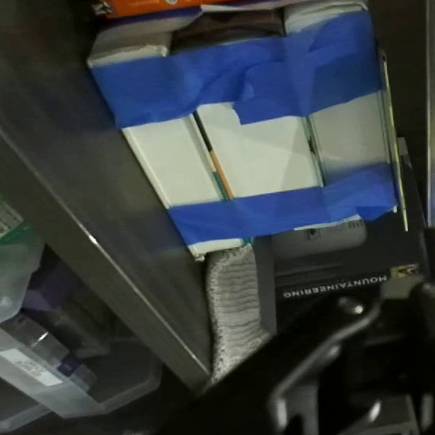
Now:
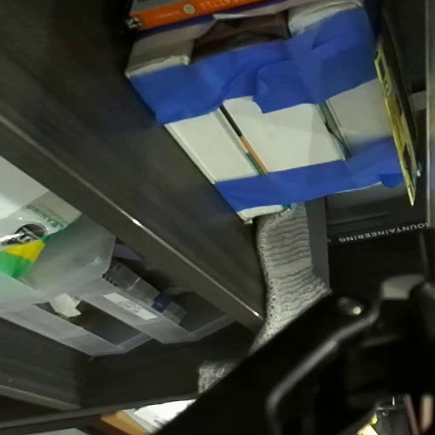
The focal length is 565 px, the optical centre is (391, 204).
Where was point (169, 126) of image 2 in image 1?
[127, 131]
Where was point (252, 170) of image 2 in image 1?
[216, 194]
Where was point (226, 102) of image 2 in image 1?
[201, 108]
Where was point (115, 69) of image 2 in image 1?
[77, 57]
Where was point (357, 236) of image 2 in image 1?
[304, 291]
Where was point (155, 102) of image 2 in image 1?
[117, 100]
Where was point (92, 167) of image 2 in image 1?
[45, 155]
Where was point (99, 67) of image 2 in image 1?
[62, 52]
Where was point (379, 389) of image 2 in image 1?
on the gripper
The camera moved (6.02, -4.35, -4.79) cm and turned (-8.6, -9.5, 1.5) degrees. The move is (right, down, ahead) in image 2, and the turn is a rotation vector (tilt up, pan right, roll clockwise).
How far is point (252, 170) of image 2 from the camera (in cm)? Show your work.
In image 1: (216, 194)
Lens distortion: small
Without the rotation = (216, 194) rotated by (8.6, 9.5, -1.5) degrees = (312, 113)
Parallax in x = 312 - 252 = 60 px
Pixels from centre = 312 - 391 = -79 px
Depth = (focal length · move right - pixels from centre · move ahead) / parallax = (565 · 6.02 - (-79) · (-4.79)) / 60 = (3401.3 - 378.41) / 60 = 3022.89 / 60 = 50.4 cm
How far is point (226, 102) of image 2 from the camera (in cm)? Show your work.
In image 1: (201, 108)
Lens distortion: small
Without the rotation = (201, 108) rotated by (8.6, 9.5, -1.5) degrees = (292, 27)
Parallax in y = 27 - 102 = -75 px
Pixels from centre = 27 - 204 = -177 px
Depth = (focal length · move down - pixels from centre · move ahead) / parallax = (565 · (-4.35) - (-177) · (-4.79)) / (-75) = (-2457.75 - 847.83) / (-75) = -3305.58 / (-75) = 44.1 cm
